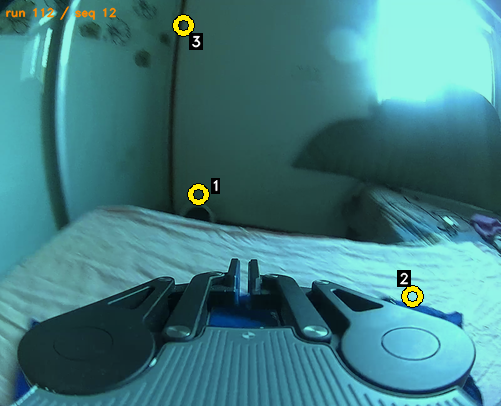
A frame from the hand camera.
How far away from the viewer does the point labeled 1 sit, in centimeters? Roughly 142.6 cm from the viewpoint.
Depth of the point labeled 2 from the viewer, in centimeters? Roughly 32.2 cm.
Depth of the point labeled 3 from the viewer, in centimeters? Roughly 103.5 cm from the viewpoint.
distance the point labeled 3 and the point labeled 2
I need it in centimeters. Just about 159.6 cm.
